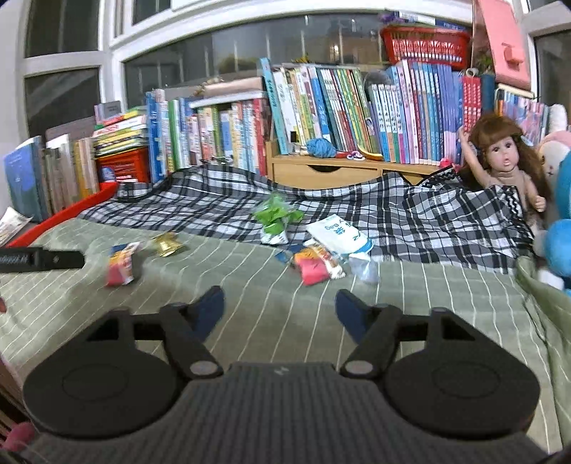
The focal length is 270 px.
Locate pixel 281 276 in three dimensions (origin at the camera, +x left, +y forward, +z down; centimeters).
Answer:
(0.2, 33.1, 6.1)

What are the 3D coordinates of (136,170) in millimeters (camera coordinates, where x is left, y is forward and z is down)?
(429, 680, -170)

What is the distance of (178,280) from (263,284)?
0.380ft

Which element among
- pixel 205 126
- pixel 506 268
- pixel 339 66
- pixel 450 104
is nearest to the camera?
pixel 506 268

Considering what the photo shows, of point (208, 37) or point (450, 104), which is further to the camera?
point (208, 37)

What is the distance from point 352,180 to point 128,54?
100.2 cm

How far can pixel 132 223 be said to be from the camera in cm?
51.1

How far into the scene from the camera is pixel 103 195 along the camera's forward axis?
63.5cm

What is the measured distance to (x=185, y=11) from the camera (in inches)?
24.27

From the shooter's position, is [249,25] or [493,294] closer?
[493,294]

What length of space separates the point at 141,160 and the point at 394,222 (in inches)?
26.51

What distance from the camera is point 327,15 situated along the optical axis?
0.611m

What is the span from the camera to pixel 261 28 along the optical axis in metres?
0.708

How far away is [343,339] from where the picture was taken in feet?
0.793

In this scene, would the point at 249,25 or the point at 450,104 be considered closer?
the point at 450,104

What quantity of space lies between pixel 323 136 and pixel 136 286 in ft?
1.674

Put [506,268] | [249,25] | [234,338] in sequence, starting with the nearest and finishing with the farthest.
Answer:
[234,338]
[506,268]
[249,25]

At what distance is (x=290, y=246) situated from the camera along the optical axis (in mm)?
395

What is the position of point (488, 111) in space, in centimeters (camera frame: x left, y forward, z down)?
(-44.5, 40.4, -25.4)

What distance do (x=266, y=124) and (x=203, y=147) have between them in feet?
0.633

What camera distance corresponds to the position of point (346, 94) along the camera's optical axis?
1.799ft

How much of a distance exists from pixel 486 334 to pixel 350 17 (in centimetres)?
82.8

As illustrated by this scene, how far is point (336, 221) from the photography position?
0.446 m
